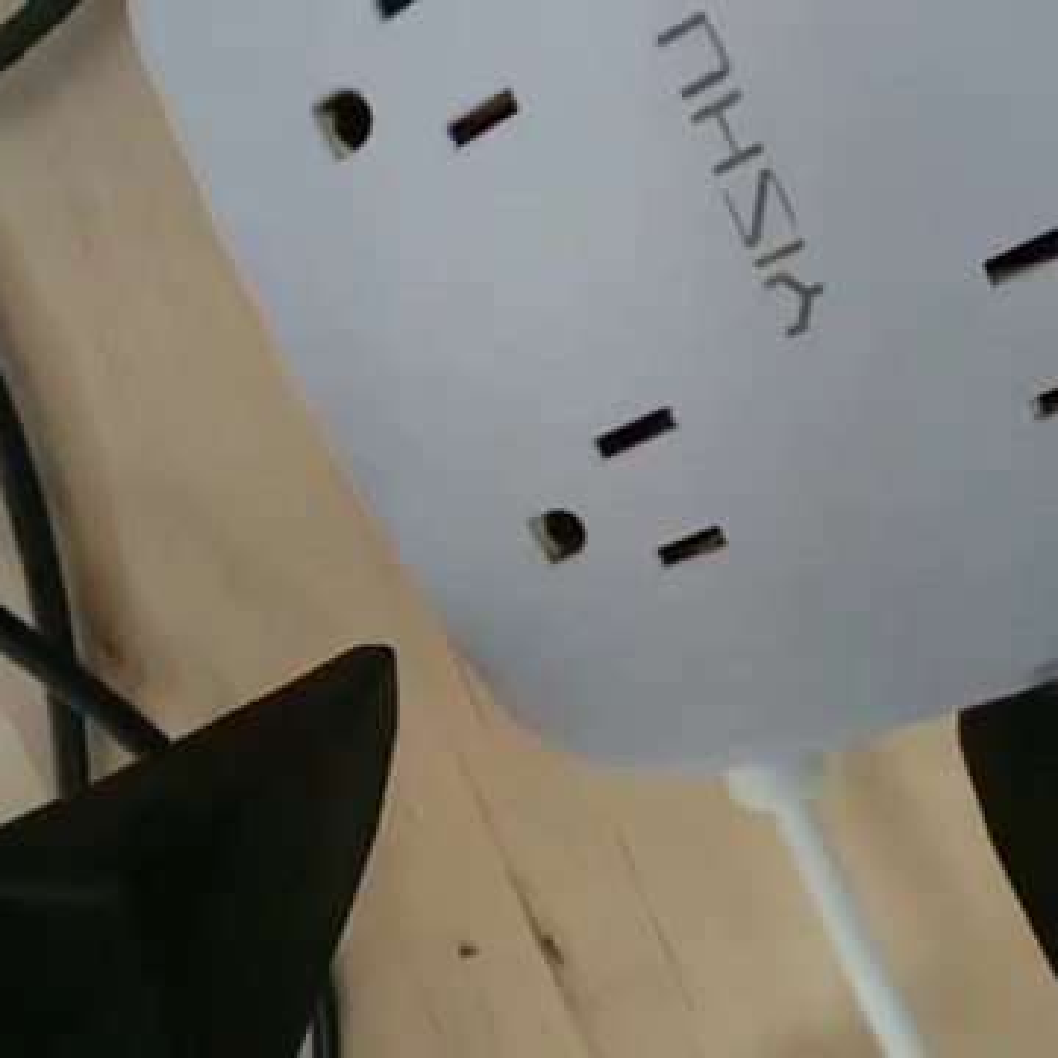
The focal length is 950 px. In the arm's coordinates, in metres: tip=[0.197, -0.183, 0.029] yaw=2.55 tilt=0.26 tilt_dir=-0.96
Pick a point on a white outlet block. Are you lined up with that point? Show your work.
White outlet block: at (695, 245)
Spot straight below the gripper: (683, 703)
Error right in the picture ≈ 0.003 m
Error up in the picture ≈ 0.050 m
Picture right, in the arm's axes = (cos(yaw), sin(yaw)) = (cos(2.55), sin(2.55)) = (-0.830, 0.558)
Picture up, in the arm's axes = (-sin(yaw), cos(yaw)) = (-0.558, -0.830)
Move = error right * picture right + error up * picture up = 0.003 * (-0.830, 0.558) + 0.050 * (-0.558, -0.830) = (-0.030, -0.040) m
Goal = tip + move = (0.197, -0.183) + (-0.030, -0.040) = (0.167, -0.223) m
Length of the move = sqrt((-0.030)^2 + (-0.040)^2) = 0.050 m
Lined up (within 0.02 m)? 0.050 >= 0.02, so no
